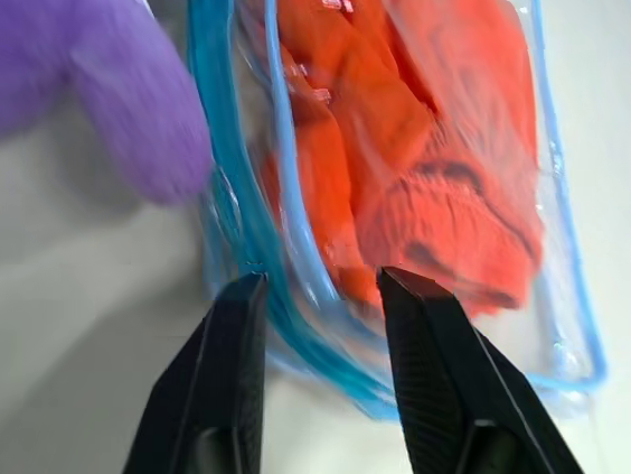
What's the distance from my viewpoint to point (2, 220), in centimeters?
Around 8.6 cm.
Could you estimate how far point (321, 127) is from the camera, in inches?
Around 4.5 in.
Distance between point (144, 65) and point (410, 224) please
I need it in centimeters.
Around 8.1 cm.
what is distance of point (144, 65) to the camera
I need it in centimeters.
Around 8.3 cm.
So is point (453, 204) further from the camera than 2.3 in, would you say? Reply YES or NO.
YES.
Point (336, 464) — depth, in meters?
Around 0.109 m.
